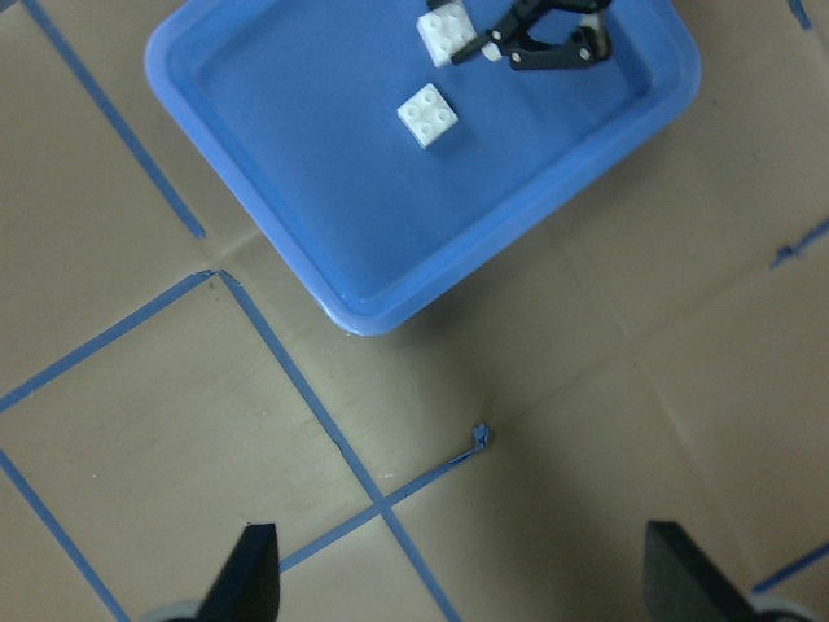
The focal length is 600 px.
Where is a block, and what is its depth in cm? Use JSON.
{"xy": [428, 115], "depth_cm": 45.5}
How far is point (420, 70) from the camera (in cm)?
46.7
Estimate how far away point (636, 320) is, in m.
0.492
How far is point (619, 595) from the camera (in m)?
0.510
